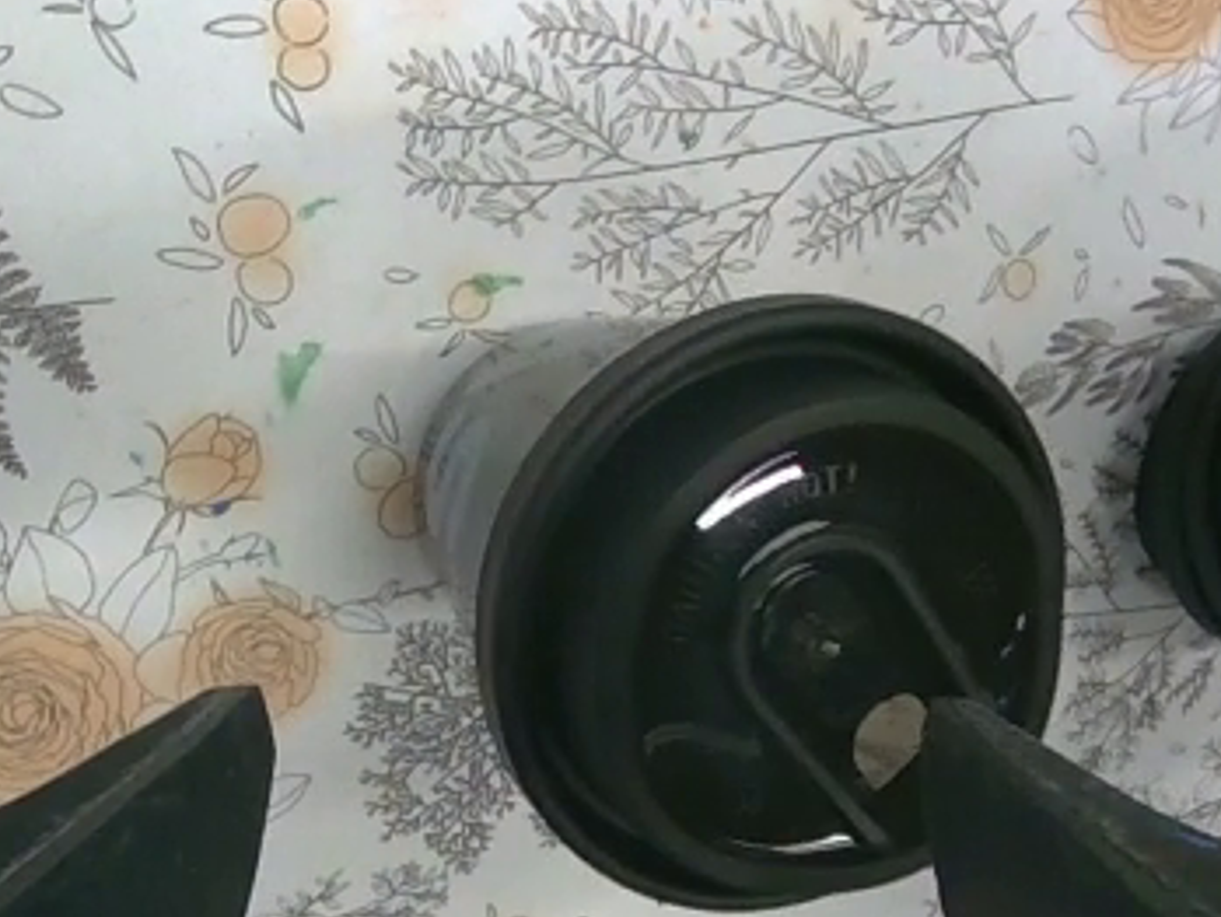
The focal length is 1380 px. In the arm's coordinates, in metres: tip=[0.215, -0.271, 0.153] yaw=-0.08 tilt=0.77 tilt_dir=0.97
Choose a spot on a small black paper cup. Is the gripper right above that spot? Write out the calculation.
Small black paper cup: pixel (743, 533)
Going straight down, the gripper lands at: (486, 655)
Offset right in the image ≈ 0.029 m
Offset up in the image ≈ 0.016 m
Image right, in the arm's axes = (cos(yaw), sin(yaw)) = (cos(-0.08), sin(-0.08)) = (0.997, -0.080)
Image up, in the arm's axes = (-sin(yaw), cos(yaw)) = (0.080, 0.997)
Move = offset right × image right + offset up × image up = 0.029 × (0.997, -0.080) + 0.016 × (0.080, 0.997) = (0.030, 0.014) m
New position = tip + move = (0.215, -0.271) + (0.030, 0.014) = (0.245, -0.257) m
Distance to move = √(0.030² + 0.014²) = 0.033 m
Lined up (within 0.02 m)? 0.033 ≥ 0.02, so no
